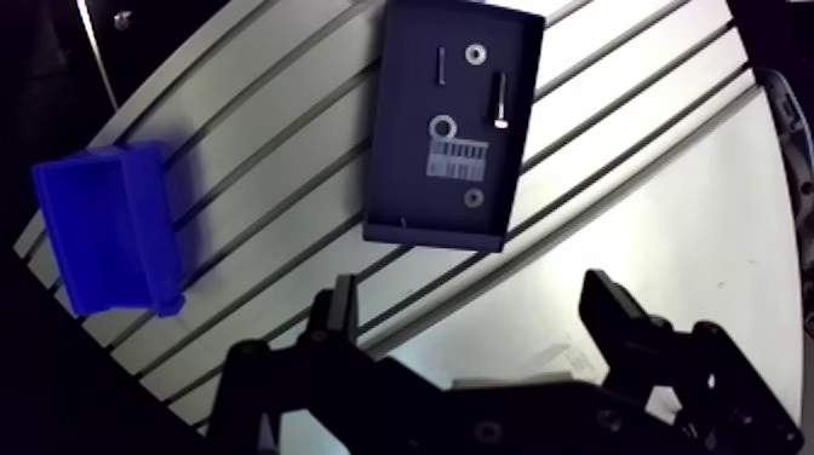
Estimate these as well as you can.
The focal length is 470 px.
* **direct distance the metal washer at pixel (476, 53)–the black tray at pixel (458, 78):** 3 cm
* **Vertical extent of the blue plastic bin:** 8 cm
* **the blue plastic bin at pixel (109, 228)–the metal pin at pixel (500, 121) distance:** 39 cm
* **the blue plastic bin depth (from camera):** 41 cm
